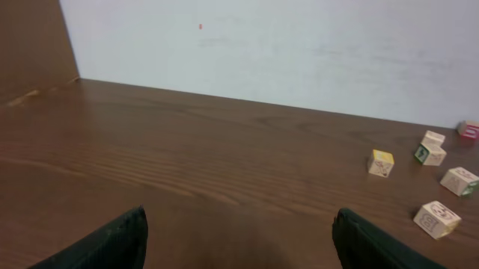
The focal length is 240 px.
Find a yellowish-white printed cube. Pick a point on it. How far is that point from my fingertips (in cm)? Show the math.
Where the fingertips would meet: at (238, 220), depth ≈ 9.5 cm
Yellowish-white printed cube: at (382, 160), depth ≈ 38.4 cm
Ahead = object depth - fingertip depth = 38.4 - 9.5 = 28.9 cm
Right of the fingertips ≈ 22.4 cm
Down from the fingertips ≈ 0.7 cm
Distance = √(ahead² + right² + down²) = √(28.9² + 22.4² + 0.7²) = 36.6 cm
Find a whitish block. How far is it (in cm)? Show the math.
Location: (438, 220)
Opposite edges: (427, 232), (446, 208)
Apparent size = √((446 - 427)² + (232 - 208)²) = 31 px
Real size ≈ 3.8 cm
Distance = focal length × real size / apparent size = 240 × 3.8 / 31 = 29.4 cm
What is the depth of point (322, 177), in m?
0.382
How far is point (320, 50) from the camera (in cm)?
53.4
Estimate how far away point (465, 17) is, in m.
0.463
